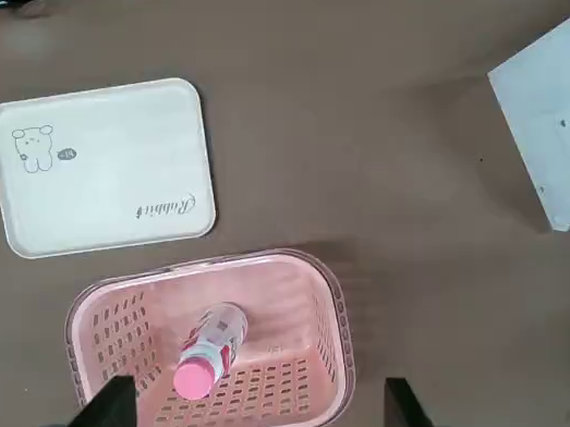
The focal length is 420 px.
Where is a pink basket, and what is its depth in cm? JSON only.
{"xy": [289, 382], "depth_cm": 54.5}
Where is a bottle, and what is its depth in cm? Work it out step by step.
Pixel: (211, 346)
Opposite edges: (187, 340), (232, 362)
Apparent size = √((232 − 187)² + (362 − 340)²) = 50 px
Actual size ≈ 5.7 cm
Distance from the camera = focal length × actual size ÷ apparent size = 420 × 5.7 ÷ 50 = 47.9 cm
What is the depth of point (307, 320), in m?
0.611
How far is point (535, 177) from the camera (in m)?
0.582
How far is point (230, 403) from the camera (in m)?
0.527
